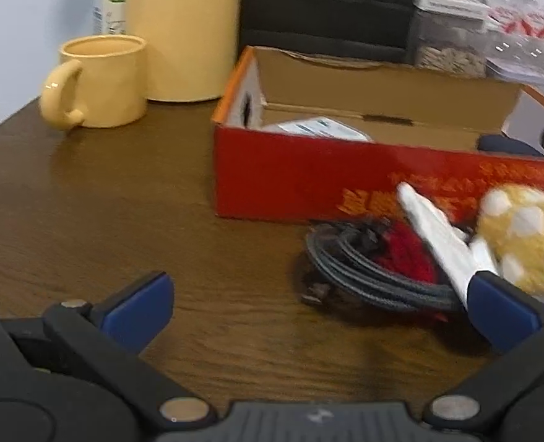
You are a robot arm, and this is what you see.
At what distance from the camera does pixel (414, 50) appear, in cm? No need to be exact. approx. 60 cm
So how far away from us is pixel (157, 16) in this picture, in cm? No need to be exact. approx. 46 cm
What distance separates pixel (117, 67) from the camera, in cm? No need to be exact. approx. 42 cm
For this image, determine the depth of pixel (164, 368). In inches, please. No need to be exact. approx. 9 in
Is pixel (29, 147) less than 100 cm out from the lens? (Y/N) Y
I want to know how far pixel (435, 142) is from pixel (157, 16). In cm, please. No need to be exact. approx. 34 cm
